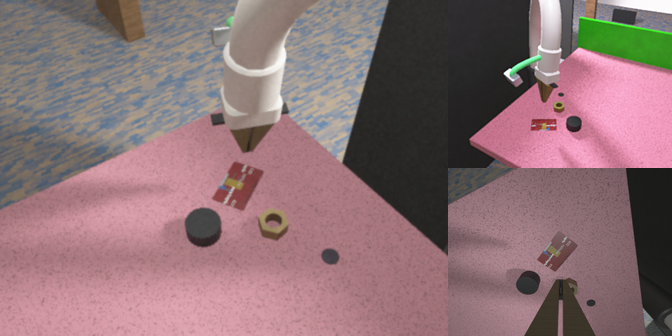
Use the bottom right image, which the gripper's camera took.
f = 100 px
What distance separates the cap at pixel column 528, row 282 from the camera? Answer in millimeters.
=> 218 millimeters.
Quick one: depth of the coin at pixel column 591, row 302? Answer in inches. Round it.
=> 11 inches.
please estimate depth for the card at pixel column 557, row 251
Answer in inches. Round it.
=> 9 inches.
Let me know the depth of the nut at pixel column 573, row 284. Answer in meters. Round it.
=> 0.22 meters.
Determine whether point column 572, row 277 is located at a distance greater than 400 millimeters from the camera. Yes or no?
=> No.
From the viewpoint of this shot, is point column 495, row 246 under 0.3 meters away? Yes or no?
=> Yes.
